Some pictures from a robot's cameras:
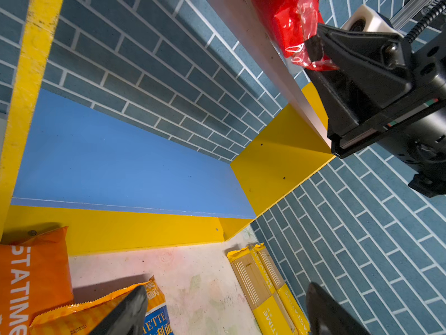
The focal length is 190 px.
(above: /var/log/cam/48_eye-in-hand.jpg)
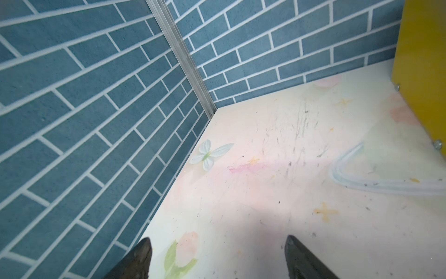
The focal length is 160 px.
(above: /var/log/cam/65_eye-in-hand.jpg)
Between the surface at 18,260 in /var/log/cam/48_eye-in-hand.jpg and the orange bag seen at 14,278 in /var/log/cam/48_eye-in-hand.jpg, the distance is 1.9 centimeters.
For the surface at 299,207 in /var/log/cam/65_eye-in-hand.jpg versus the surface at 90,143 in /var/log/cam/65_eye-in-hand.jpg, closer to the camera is the surface at 299,207 in /var/log/cam/65_eye-in-hand.jpg.
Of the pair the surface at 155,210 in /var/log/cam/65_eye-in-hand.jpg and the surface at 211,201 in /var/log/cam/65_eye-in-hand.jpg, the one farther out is the surface at 155,210 in /var/log/cam/65_eye-in-hand.jpg.
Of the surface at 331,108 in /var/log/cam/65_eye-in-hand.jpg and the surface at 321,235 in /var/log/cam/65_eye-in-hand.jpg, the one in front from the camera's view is the surface at 321,235 in /var/log/cam/65_eye-in-hand.jpg.
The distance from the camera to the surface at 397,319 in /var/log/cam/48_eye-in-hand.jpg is 49.4 centimeters.
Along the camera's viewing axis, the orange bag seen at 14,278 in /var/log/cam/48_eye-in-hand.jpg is 20.5 centimeters out.
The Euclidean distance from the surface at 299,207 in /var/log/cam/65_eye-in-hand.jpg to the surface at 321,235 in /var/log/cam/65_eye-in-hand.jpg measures 3.6 centimeters.
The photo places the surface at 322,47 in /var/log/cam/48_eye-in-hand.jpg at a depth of 15.1 centimeters.
